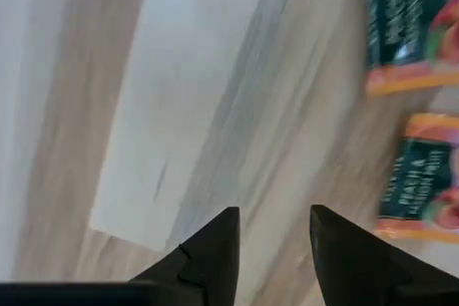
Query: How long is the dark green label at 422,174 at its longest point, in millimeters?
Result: I'd put the dark green label at 422,174 at 42 mm.
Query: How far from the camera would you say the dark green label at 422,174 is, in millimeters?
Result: The dark green label at 422,174 sits about 154 mm away.
